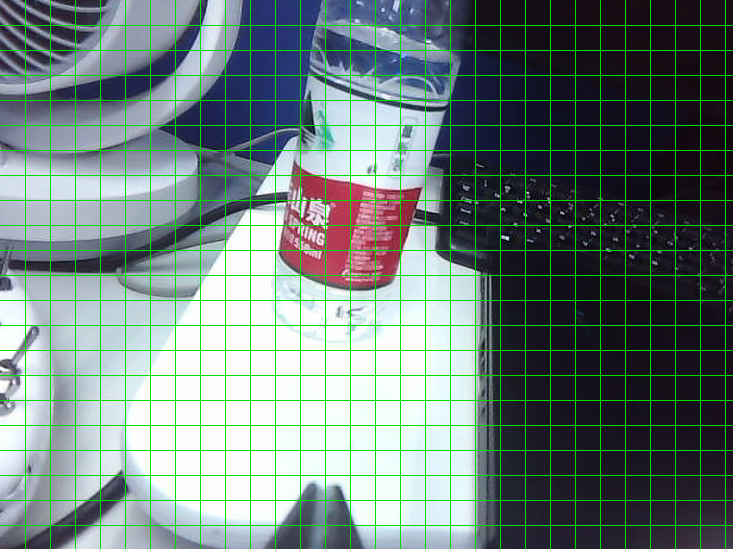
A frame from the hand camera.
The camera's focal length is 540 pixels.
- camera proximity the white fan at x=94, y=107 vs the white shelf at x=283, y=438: The white shelf
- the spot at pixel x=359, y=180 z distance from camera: 0.24 m
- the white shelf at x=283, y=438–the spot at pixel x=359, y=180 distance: 0.11 m
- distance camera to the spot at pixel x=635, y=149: 0.55 m
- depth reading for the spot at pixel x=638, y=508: 0.22 m
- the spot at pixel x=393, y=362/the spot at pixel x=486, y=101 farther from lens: The spot at pixel x=486, y=101
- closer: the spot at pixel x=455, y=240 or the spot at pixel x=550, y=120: The spot at pixel x=455, y=240
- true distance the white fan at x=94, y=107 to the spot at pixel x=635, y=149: 0.50 m
